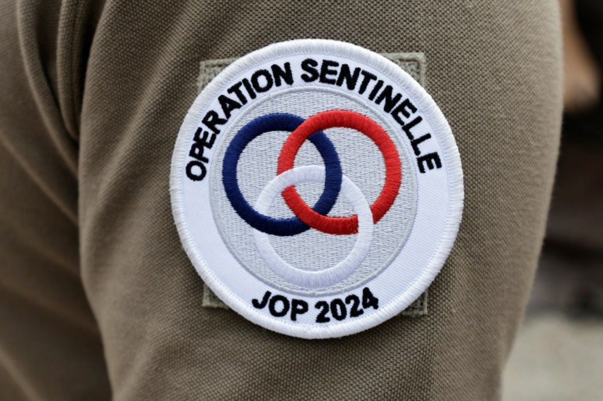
[INFO] the spot at pixel x=44, y=79 distance from lens: 29 centimeters.
[INFO] measured depth of the circular patch at x=317, y=187: 27 centimeters.
[INFO] distance between the spot at pixel x=150, y=250 and the circular patch at x=317, y=187: 6 centimeters.
[INFO] Euclidean distance the spot at pixel x=364, y=213 to the spot at pixel x=44, y=79: 11 centimeters.
